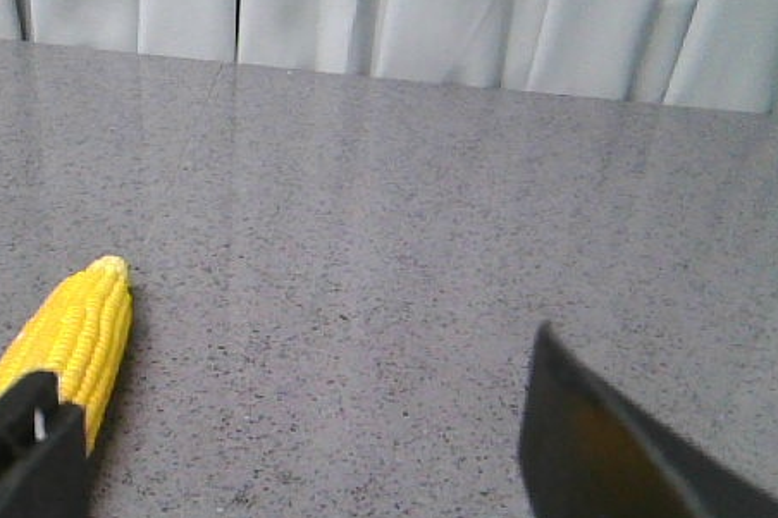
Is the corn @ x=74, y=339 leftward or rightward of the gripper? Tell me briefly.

Left for the corn @ x=74, y=339.

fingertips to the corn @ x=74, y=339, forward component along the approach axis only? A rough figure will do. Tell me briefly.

Something like 23 centimetres.

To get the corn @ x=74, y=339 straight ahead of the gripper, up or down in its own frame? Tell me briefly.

Shift down.

